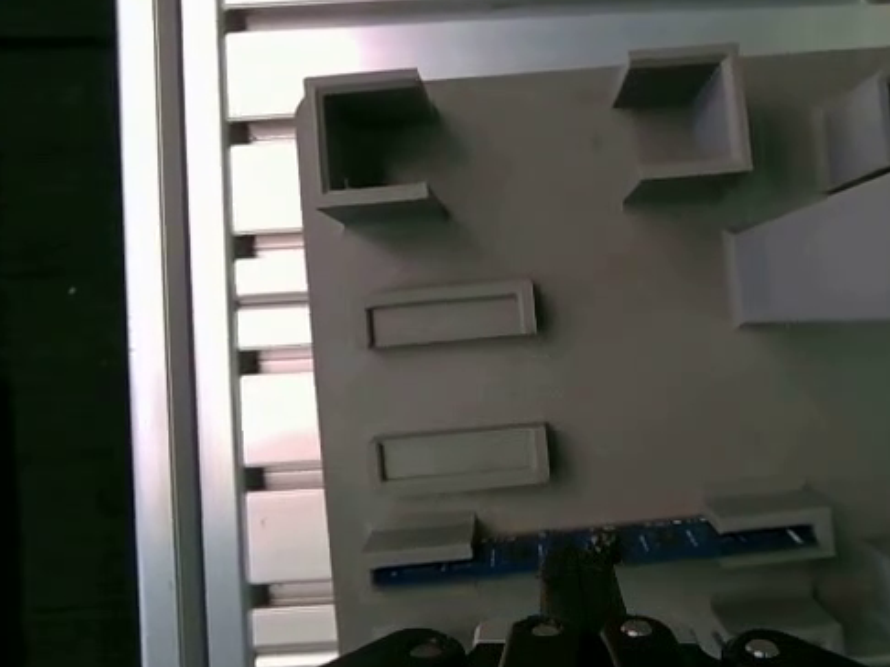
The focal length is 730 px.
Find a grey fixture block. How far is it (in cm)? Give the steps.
Location: (471, 459)
Edge pixels: (372, 467), (549, 454)
Size in the image = sqrt((549 - 372)^2 + (467 - 454)^2) = 177 px
Real size ≈ 5.6 cm
Depth = focal length * real size / size in the image = 730 * 5.6 / 177 = 23.1 cm
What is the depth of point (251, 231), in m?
0.25
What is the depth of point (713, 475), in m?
0.24
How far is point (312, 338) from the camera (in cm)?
24.3
